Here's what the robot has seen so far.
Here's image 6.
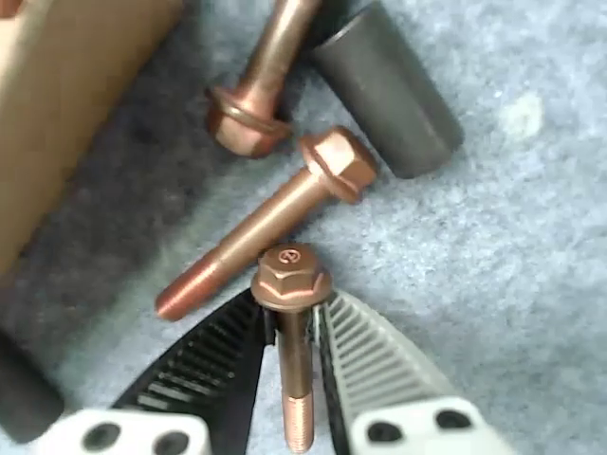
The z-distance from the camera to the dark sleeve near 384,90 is 9.7 centimeters.
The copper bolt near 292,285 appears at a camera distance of 10.8 centimeters.
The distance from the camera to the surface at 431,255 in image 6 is 12.1 centimeters.
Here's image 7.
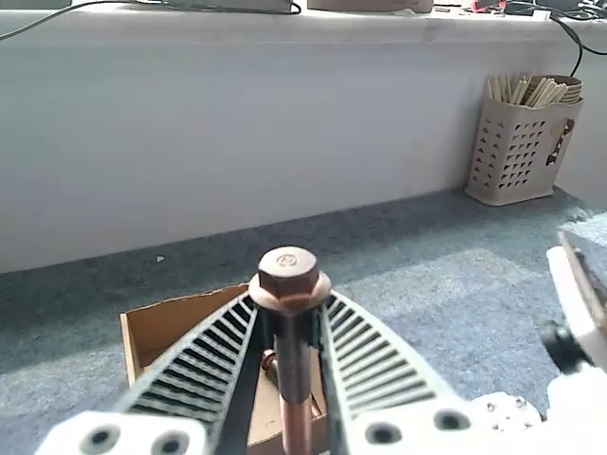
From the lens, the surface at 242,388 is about 9.7 centimeters away.
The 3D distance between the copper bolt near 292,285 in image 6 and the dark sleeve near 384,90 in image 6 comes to 5.1 centimeters.
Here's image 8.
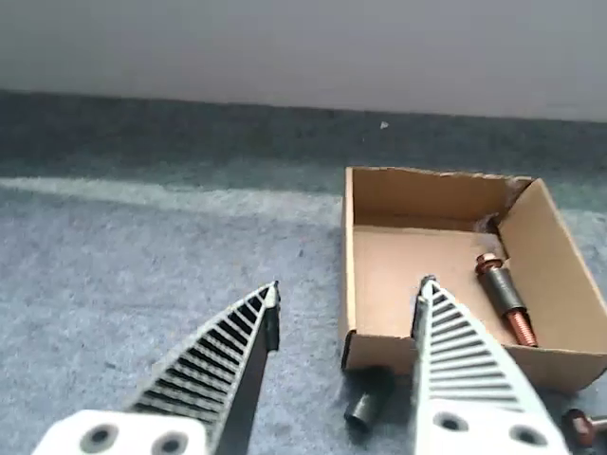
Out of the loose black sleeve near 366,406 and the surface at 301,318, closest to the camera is the loose black sleeve near 366,406.
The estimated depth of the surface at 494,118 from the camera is 49.2 centimeters.
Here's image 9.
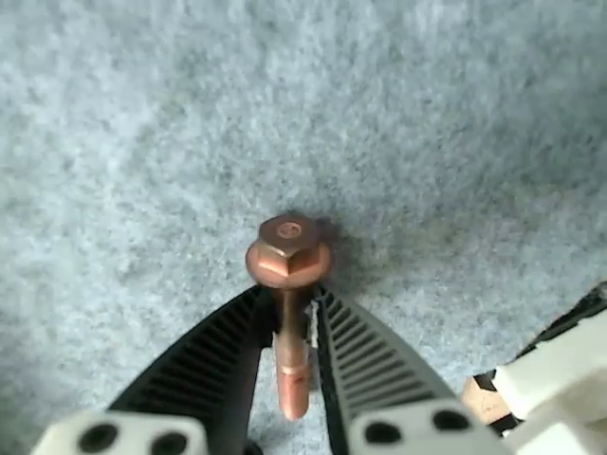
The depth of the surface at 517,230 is 12.1 centimeters.
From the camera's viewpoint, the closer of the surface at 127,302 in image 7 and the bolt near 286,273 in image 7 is the bolt near 286,273 in image 7.
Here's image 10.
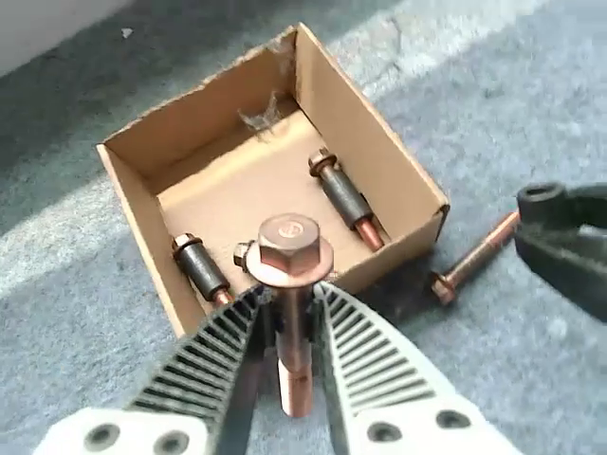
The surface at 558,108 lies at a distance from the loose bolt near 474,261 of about 12.3 centimeters.
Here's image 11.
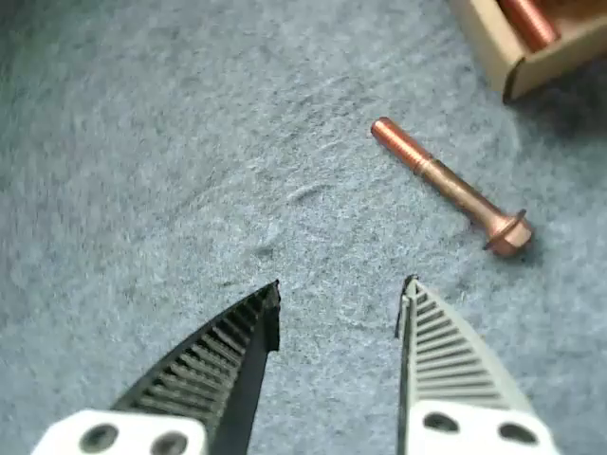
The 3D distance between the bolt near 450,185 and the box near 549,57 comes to 5.6 centimeters.
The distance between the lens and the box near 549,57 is 12.0 centimeters.
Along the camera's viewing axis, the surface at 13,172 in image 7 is 43.0 centimeters out.
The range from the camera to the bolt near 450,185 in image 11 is 16.4 centimeters.
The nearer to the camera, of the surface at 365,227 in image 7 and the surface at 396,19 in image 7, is the surface at 396,19 in image 7.
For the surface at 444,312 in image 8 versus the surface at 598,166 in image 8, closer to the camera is the surface at 444,312 in image 8.
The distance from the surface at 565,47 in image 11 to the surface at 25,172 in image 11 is 29.7 centimeters.
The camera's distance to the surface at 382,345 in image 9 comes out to 9.7 centimeters.
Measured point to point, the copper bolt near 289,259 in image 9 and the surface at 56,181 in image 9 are 5.4 centimeters apart.
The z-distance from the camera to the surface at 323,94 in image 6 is 10.8 centimeters.
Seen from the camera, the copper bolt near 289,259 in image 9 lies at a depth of 9.7 centimeters.
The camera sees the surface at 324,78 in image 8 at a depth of 47.6 centimeters.
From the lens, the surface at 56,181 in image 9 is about 9.5 centimeters away.
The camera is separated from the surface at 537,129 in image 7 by 62.8 centimeters.
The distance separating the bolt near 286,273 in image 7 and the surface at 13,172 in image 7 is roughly 43.1 centimeters.
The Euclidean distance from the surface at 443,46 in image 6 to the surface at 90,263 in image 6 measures 11.2 centimeters.
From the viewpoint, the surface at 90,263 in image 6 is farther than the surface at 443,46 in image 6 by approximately 3.1 centimeters.
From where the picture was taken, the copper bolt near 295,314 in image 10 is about 11.5 centimeters away.
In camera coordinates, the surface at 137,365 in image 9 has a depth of 12.8 centimeters.
